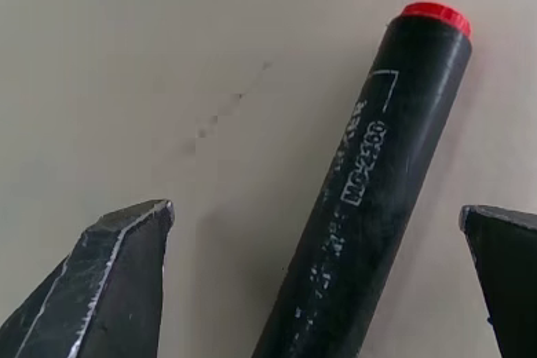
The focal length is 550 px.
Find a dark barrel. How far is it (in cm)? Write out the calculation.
Position in the image: (309, 344)
Edges: (309, 220), (394, 254)
Apparent size = √((394 − 309)² + (254 − 220)²) = 92 px
Physical size ≈ 1.7 cm
Distance from the camera = focal length × physical size ÷ apparent size = 550 × 1.7 ÷ 92 = 10.2 cm
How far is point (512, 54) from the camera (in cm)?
11.9
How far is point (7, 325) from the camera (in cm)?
6.3
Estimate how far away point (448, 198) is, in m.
0.112
